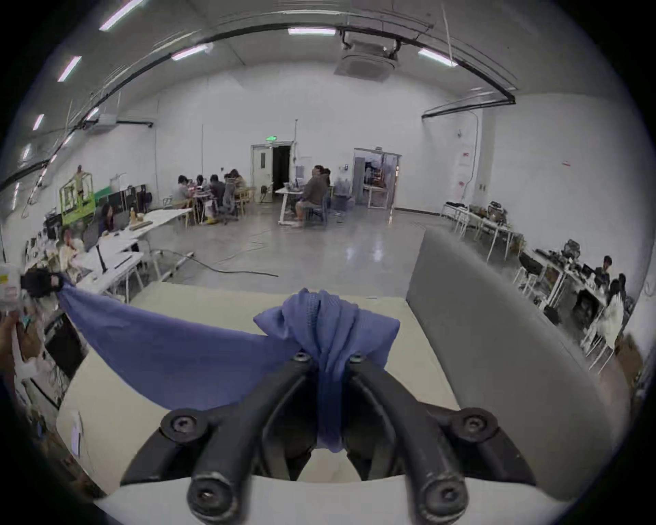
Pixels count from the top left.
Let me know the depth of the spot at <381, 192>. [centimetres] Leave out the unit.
672.4
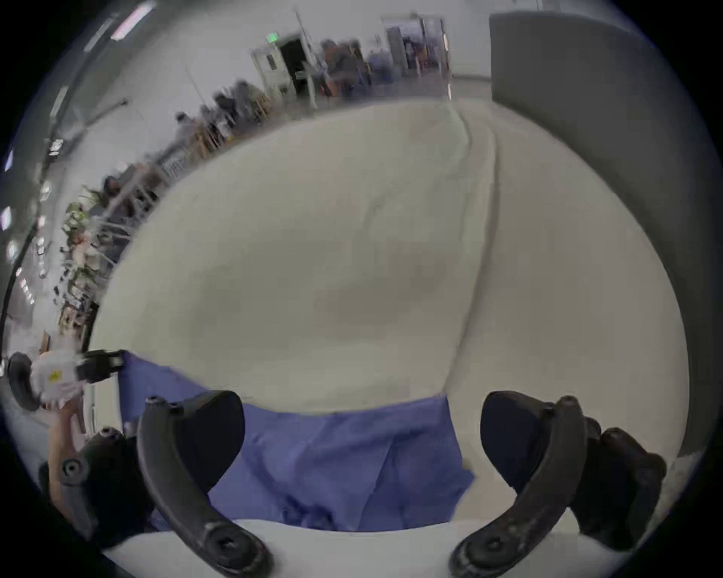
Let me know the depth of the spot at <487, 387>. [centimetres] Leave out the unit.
16.5
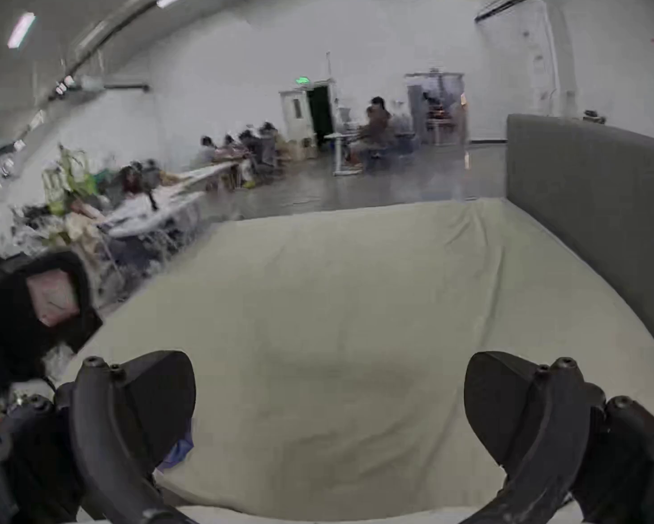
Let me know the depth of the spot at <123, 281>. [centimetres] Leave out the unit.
214.5
